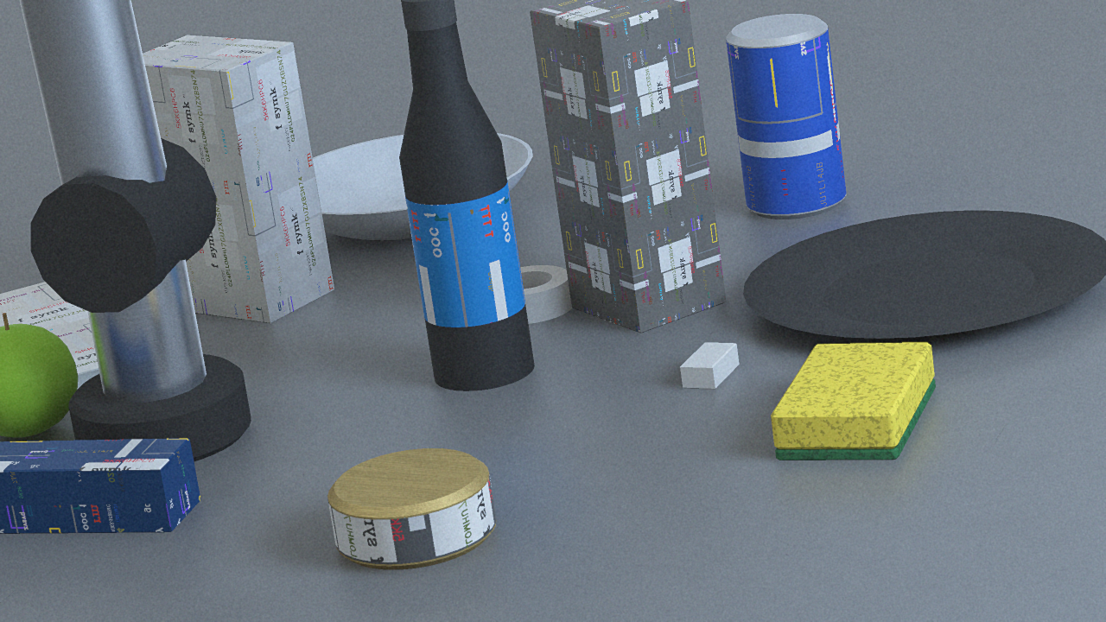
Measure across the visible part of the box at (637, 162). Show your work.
Physical size ≈ 9.6 cm
Endpoints: (553, 173), (707, 153)
Size in pixels = √((707 - 553)² + (173 - 153)²) = 155 px
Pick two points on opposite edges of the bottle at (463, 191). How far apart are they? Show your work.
Physical size ≈ 5.9 cm
Endpoints: (406, 200), (507, 185)
Size in pixels = √((507 - 406)² + (200 - 185)²) = 102 px
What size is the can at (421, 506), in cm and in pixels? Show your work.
Physical size ≈ 8.4 cm
Endpoints: (331, 522), (492, 495)
Size in pixels = √((492 - 331)² + (522 - 495)²) = 163 px
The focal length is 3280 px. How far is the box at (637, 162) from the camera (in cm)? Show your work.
Distance from the camera = focal length · physical size / size in pixels = 3280 · 9.6 / 155 = 203.1 cm
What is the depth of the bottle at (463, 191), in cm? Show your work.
Distance from the camera = focal length · physical size / size in pixels = 3280 · 5.9 / 102 = 189.7 cm
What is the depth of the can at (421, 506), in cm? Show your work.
Distance from the camera = focal length · physical size / size in pixels = 3280 · 8.4 / 163 = 169.0 cm
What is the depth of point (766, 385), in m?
1.854
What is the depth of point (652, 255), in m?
1.955
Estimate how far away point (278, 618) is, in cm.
164.3
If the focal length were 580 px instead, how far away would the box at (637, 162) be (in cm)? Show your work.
Distance from the camera = focal length · physical size / size in pixels = 580 · 9.6 / 155 = 35.9 cm
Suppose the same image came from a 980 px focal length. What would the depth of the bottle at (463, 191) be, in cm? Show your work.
Distance from the camera = focal length · physical size / size in pixels = 980 · 5.9 / 102 = 56.7 cm
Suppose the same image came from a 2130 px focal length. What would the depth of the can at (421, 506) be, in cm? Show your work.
Distance from the camera = focal length · physical size / size in pixels = 2130 · 8.4 / 163 = 109.8 cm
